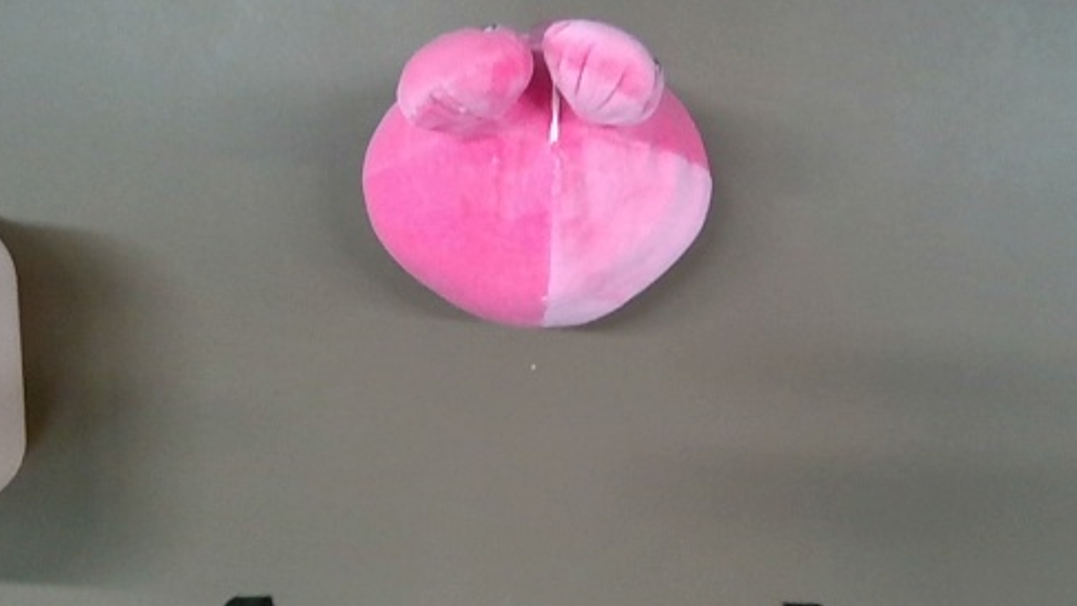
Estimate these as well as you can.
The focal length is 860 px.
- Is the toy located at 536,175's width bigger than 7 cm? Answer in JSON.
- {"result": true}
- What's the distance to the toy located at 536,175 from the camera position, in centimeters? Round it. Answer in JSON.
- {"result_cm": 40}
